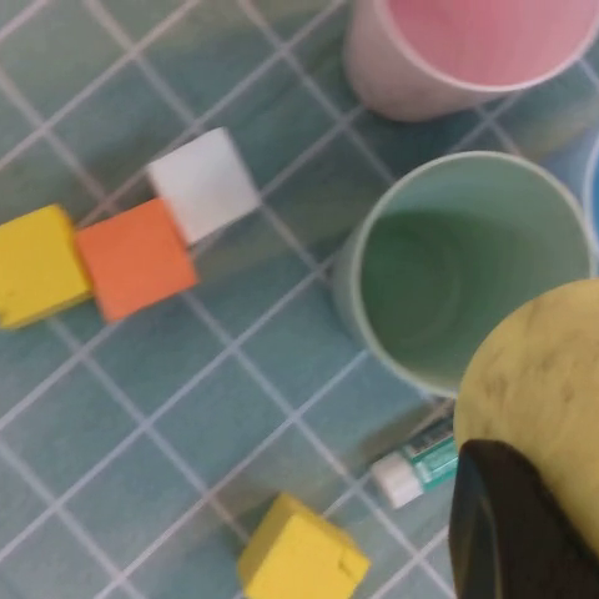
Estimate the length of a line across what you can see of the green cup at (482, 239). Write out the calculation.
Real size ≈ 7.9 cm
Opposite edges: (365, 343), (553, 177)
Size in pixels = √((553 − 365)² + (343 − 177)²) = 251 px
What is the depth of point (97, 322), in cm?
31.2
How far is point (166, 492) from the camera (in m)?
0.312
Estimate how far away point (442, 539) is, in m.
0.322
